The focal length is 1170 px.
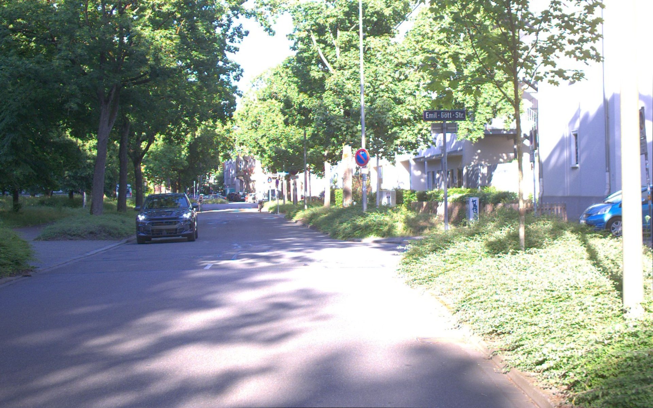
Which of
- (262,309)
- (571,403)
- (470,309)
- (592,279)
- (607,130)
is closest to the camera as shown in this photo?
(571,403)

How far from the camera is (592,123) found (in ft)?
132

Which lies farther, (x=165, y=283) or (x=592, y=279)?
(x=165, y=283)

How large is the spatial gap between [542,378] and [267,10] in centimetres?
3897

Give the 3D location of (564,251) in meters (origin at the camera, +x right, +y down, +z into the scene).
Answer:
(2.95, 0.63, 14.31)

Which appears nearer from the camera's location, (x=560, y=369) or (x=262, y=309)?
(x=560, y=369)

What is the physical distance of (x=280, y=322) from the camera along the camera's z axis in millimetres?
13432

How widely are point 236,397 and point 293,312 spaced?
229 inches

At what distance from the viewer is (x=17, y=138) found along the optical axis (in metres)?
47.8

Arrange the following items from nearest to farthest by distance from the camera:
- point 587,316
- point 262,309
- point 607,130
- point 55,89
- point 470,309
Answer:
1. point 587,316
2. point 470,309
3. point 262,309
4. point 607,130
5. point 55,89

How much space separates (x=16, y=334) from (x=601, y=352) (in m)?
7.27

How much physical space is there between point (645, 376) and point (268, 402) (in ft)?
9.27

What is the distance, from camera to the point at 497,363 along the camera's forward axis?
1026 cm

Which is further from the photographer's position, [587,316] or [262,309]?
[262,309]

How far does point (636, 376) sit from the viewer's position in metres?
7.08

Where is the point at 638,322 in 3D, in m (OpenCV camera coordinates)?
(2.13, 0.83, 7.90)

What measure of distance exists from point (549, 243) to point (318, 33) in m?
35.9

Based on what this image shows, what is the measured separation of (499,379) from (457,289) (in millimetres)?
6110

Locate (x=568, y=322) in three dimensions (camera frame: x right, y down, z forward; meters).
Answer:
(1.94, 0.97, 9.27)

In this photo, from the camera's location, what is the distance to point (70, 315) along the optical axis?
47.9 ft

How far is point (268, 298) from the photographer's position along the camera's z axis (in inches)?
646

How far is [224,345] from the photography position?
1142cm

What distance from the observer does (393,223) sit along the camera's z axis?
36.5m
